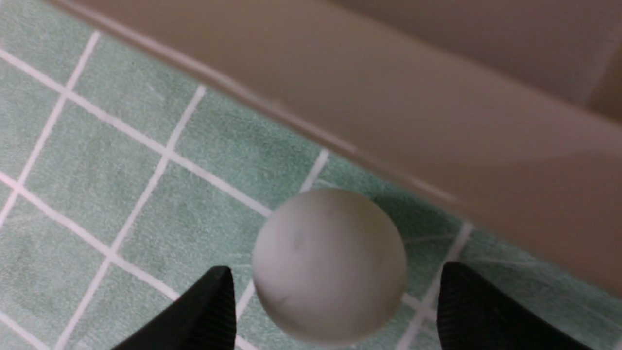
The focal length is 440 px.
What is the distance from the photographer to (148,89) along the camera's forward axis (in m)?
0.158

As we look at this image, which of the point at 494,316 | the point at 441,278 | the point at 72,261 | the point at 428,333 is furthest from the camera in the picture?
the point at 72,261

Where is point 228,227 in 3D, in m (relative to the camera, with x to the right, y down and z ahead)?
(-0.031, 0.015, 0.148)

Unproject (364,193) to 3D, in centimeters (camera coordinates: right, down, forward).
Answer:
(1.4, 0.3, 14.1)

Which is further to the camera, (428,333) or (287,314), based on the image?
(428,333)

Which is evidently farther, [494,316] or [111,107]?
[111,107]

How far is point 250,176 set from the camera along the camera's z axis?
0.148 meters

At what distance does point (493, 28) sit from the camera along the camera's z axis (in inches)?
4.97

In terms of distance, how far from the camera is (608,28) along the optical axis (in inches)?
4.79

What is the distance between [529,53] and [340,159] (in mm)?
62

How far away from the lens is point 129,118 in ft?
0.518

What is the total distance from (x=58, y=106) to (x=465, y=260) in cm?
15.3

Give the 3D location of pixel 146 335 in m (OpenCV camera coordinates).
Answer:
(-0.032, 0.028, 0.082)

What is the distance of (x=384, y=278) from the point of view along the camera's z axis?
0.104m

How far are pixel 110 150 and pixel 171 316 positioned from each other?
9.1 centimetres

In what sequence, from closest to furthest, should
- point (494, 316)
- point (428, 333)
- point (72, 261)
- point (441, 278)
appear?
point (494, 316), point (441, 278), point (428, 333), point (72, 261)

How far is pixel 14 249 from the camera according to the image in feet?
0.531

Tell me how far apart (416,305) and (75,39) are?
15.4 cm

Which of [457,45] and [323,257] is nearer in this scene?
[323,257]

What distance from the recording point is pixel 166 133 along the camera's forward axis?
0.509 ft

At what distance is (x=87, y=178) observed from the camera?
15.9cm

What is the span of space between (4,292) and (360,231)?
0.140 meters
